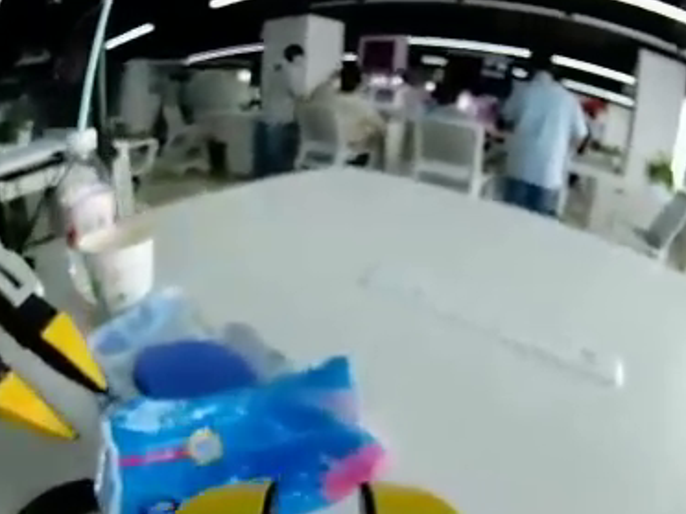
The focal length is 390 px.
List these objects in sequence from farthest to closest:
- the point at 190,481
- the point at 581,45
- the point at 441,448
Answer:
the point at 581,45 → the point at 441,448 → the point at 190,481

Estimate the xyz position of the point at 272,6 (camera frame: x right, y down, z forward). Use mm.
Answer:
(-898, -3595, 4646)

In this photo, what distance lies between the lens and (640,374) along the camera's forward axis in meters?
0.303

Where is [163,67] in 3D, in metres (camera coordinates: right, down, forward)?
(-2.278, -2.605, 4.349)

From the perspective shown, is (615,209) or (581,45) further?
(581,45)

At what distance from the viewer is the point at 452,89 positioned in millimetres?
2790

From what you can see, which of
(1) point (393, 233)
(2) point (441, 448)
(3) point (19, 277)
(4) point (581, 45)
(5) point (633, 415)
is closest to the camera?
(3) point (19, 277)

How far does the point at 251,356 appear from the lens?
27.3cm

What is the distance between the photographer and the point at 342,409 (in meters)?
0.183

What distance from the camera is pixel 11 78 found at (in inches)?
123.30

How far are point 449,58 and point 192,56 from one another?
11.627 ft

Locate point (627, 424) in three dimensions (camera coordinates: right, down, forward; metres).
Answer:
(0.243, 0.127, 0.240)

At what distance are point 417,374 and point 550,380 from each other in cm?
12.3

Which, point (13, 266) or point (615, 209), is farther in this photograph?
point (615, 209)

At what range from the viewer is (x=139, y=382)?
0.785ft

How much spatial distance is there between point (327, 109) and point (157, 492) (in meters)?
3.009

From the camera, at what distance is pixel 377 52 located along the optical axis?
10.456 feet

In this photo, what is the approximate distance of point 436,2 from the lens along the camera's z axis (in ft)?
14.369

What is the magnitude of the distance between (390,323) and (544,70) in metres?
2.545

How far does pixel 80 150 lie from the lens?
0.300 m

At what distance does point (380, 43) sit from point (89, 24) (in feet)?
10.375

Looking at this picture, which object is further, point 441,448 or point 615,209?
point 615,209

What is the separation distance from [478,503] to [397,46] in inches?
137.71
